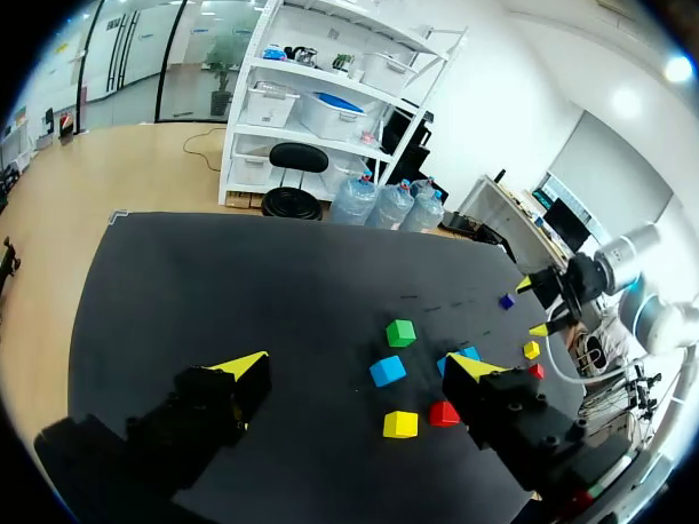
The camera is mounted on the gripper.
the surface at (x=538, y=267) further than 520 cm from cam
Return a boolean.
false
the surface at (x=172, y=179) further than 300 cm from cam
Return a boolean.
false
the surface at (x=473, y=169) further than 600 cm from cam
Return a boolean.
false
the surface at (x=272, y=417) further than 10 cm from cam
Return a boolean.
true
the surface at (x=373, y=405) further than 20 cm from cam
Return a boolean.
true
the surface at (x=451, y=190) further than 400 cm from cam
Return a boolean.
false
